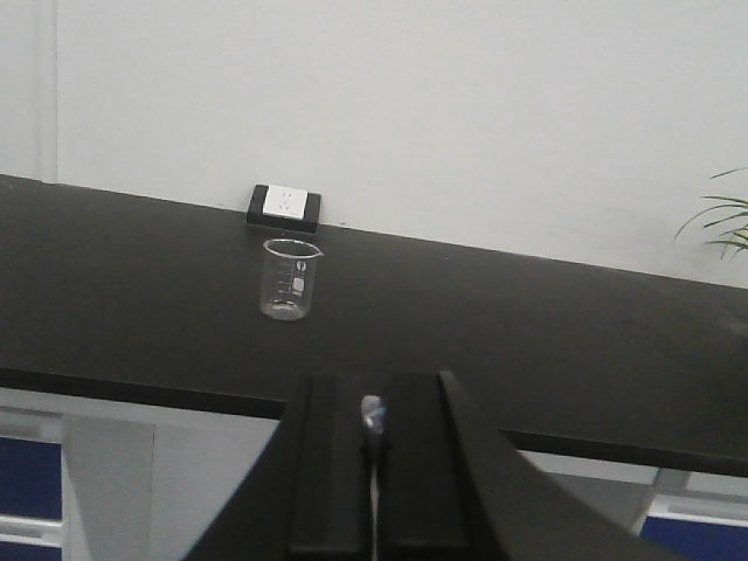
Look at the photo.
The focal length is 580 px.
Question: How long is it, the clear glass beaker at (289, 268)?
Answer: Approximately 115 mm.

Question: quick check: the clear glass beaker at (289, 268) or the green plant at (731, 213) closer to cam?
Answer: The clear glass beaker is nearer the lens.

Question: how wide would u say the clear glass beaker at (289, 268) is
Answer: Approximately 68 mm.

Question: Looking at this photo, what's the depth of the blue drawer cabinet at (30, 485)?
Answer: Roughly 657 mm from the viewpoint.

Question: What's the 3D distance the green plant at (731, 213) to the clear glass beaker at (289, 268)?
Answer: Straight line: 1111 mm.

